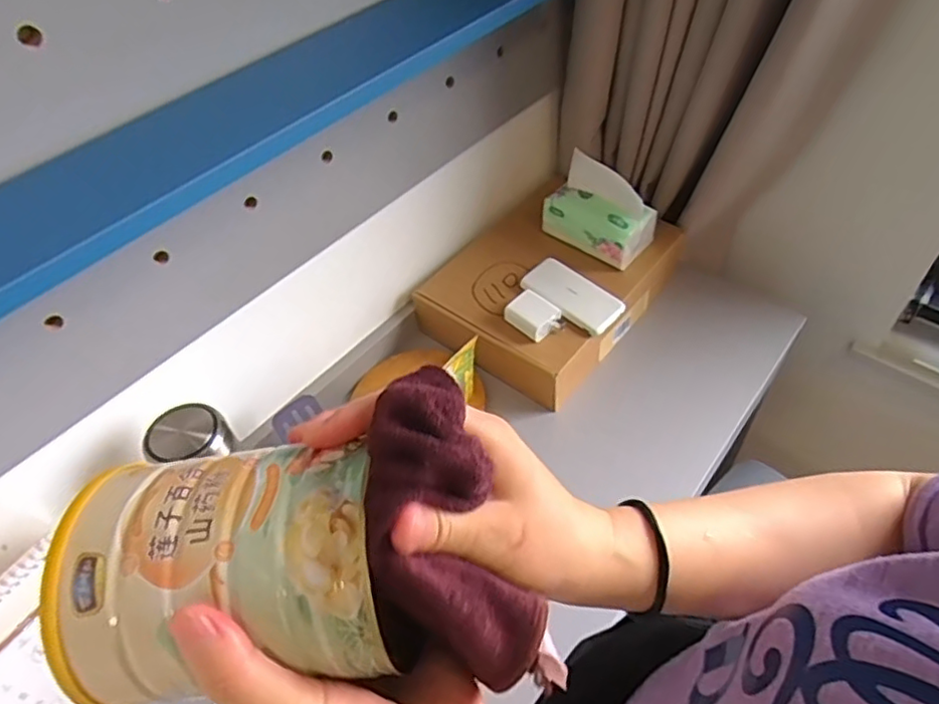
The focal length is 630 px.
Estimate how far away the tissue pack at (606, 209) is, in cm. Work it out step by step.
Opposite edges: (557, 189), (650, 243)
Real span ~ 15.7 cm
Span in the image = sqrt((650 - 557)**2 + (243 - 189)**2) = 108 px
Distance = focal length * real span / span in the image = 630 * 15.7 / 108 = 91.6 cm
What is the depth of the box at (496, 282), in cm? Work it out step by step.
Opposite edges: (668, 223), (519, 393)
Real span ~ 34.7 cm
Span in the image = sqrt((668 - 519)**2 + (393 - 223)**2) = 226 px
Distance = focal length * real span / span in the image = 630 * 34.7 / 226 = 96.7 cm
